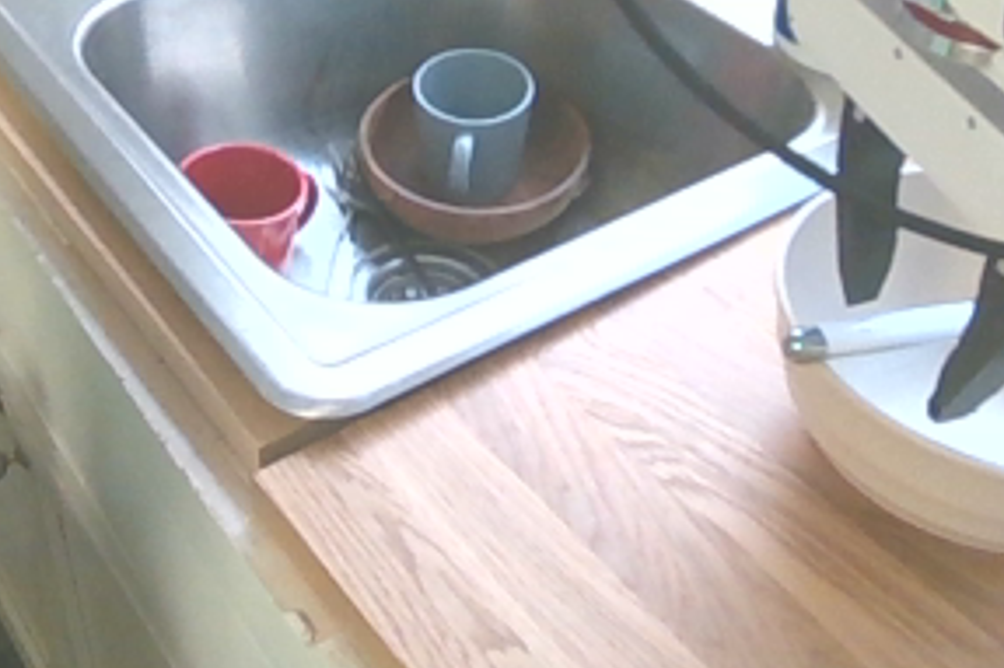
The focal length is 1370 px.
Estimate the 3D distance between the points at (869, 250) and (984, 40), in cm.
15.3
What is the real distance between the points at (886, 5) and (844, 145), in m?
0.07
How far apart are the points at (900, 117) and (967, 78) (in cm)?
4.1
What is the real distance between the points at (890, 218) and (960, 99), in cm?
11.0
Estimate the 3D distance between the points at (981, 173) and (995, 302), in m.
0.05
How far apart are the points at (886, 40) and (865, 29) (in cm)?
1.4
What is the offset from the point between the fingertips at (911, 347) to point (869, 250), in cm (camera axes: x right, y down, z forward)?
-1.0, -3.8, 1.8
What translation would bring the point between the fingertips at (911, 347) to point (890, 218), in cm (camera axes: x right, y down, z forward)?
-0.5, -5.1, 1.0
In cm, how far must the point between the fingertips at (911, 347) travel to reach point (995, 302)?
8.2
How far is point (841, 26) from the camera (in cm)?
52.0
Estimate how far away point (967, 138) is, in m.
0.45
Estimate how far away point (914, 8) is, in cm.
44.8
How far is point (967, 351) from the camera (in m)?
0.49
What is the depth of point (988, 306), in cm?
47.1
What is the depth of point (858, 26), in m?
0.51
